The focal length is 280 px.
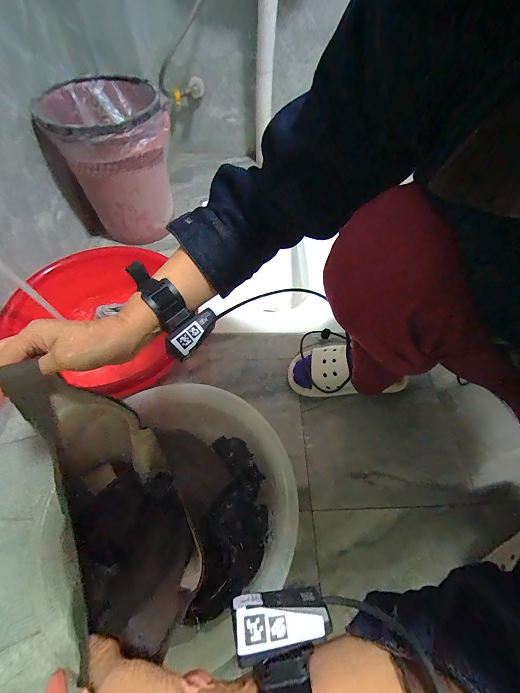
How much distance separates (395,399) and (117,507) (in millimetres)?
539

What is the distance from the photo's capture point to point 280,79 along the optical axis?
0.90m

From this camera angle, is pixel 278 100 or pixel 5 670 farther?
pixel 278 100

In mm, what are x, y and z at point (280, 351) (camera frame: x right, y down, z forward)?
(48, 12, 645)

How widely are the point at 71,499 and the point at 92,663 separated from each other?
0.19 m

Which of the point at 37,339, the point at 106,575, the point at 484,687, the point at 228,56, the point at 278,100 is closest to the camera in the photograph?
the point at 484,687

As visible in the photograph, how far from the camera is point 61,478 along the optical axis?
0.35 meters

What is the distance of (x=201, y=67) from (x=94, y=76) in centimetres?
37.4

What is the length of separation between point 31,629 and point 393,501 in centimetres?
57.9

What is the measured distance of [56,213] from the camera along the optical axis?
2.269 ft

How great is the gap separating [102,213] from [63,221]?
0.318 feet

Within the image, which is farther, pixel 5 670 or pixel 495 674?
pixel 5 670

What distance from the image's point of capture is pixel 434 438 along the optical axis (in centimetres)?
56.2

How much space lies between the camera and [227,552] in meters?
0.36

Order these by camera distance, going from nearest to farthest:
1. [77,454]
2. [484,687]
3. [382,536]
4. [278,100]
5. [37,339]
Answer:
[484,687] → [37,339] → [77,454] → [382,536] → [278,100]

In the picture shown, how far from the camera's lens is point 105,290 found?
0.66 m

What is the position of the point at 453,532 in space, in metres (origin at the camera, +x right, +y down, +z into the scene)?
(0.327, 0.315, 0.477)

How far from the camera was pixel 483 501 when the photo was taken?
50.5 centimetres

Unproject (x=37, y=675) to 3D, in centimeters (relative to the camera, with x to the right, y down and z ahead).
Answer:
(-29.2, 43.1, 36.8)

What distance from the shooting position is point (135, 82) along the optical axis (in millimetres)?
709

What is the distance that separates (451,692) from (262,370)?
0.49m

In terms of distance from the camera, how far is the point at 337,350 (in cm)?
58.1

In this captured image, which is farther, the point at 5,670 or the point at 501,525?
the point at 501,525
